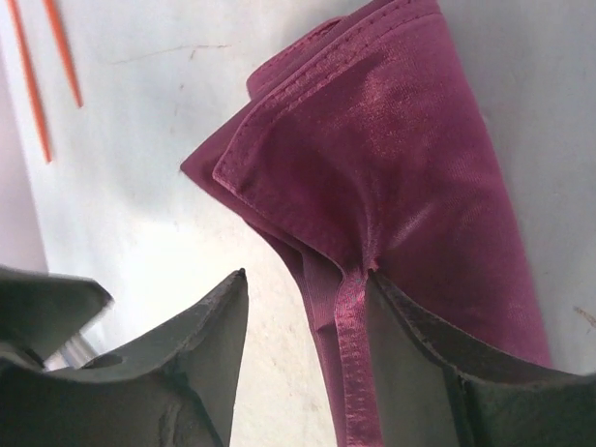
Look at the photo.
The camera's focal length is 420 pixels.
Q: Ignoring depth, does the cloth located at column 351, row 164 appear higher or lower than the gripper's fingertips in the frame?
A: The cloth located at column 351, row 164 is higher in the frame.
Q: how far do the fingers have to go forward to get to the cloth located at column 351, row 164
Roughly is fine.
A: Around 1 cm forward.
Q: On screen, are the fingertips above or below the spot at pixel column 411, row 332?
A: In the photo, the fingertips are above the spot at pixel column 411, row 332.
